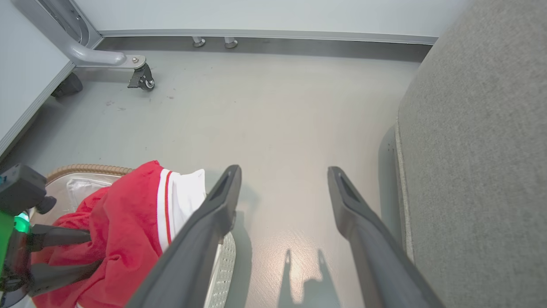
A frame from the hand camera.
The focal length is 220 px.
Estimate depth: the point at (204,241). 70 mm
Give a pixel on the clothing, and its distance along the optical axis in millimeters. (121,230), 217 mm
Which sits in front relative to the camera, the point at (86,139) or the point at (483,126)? the point at (483,126)
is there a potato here nope
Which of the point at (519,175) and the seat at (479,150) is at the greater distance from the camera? the seat at (479,150)
